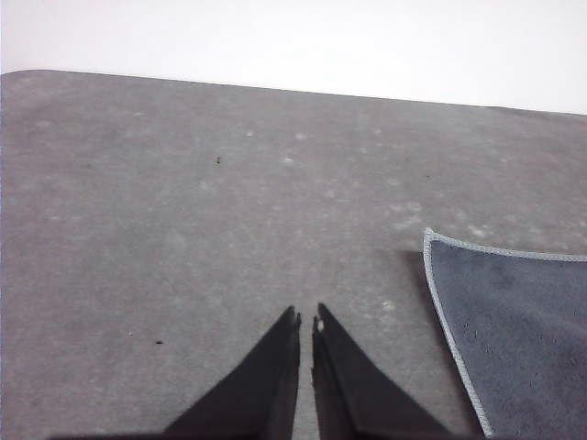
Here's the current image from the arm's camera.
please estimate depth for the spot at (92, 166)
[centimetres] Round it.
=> ~42 centimetres
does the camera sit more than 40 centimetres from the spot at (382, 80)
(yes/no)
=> Yes
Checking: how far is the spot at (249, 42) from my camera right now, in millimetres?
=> ~667 millimetres
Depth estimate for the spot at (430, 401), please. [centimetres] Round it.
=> ~24 centimetres
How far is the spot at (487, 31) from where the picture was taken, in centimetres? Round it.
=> ~68 centimetres
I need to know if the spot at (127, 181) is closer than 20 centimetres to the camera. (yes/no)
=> No
